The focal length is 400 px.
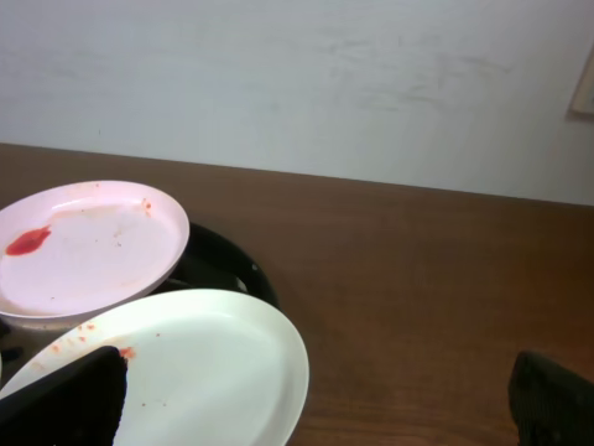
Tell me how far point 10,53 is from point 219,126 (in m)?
0.305

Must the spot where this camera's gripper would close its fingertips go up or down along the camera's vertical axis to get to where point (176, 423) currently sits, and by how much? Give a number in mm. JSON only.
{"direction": "down", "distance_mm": 88}

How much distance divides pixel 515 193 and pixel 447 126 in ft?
0.534

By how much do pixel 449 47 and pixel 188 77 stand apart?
1.192 ft

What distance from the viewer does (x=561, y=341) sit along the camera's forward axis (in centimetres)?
34.8

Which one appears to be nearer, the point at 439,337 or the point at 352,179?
the point at 439,337

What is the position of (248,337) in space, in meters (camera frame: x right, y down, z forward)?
(-0.035, 0.084, 0.296)

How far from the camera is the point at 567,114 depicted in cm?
55.3

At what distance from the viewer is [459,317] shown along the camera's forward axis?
36.7 cm

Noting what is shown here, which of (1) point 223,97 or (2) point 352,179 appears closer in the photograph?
(1) point 223,97

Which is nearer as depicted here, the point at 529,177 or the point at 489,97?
the point at 489,97

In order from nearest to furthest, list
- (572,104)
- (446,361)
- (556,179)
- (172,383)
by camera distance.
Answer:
(172,383) < (446,361) < (572,104) < (556,179)

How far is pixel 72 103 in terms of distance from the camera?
608 millimetres

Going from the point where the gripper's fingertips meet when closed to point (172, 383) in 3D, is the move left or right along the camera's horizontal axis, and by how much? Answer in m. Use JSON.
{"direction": "left", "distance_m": 0.088}

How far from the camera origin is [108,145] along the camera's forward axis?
0.637 meters

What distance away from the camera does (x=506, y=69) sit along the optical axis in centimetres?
53.3

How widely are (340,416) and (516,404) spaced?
0.204 meters

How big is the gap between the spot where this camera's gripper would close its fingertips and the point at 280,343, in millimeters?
197

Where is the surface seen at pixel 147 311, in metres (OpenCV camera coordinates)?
(-0.116, 0.069, 0.318)

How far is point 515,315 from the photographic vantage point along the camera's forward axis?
0.374m

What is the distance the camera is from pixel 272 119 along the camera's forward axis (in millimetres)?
595

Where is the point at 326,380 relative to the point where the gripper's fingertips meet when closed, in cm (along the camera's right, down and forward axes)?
(1.8, 8.3, 20.3)

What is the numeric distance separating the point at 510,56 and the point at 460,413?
0.468 metres

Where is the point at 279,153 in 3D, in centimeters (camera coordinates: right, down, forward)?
(-2.7, -10.8, 62.1)

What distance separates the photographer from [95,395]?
85mm

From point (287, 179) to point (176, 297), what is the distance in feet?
1.065

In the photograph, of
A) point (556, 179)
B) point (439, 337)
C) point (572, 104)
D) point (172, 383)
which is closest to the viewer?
point (172, 383)
